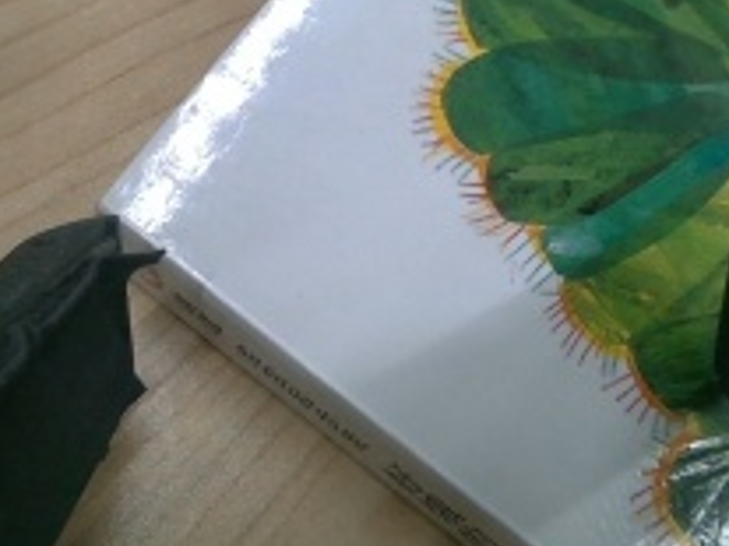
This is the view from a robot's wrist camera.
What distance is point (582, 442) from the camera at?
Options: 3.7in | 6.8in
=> 3.7in
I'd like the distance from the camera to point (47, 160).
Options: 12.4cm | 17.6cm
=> 12.4cm
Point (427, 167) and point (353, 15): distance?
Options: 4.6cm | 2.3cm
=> 2.3cm
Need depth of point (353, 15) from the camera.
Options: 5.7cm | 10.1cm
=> 10.1cm
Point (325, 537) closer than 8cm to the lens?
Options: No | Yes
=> No
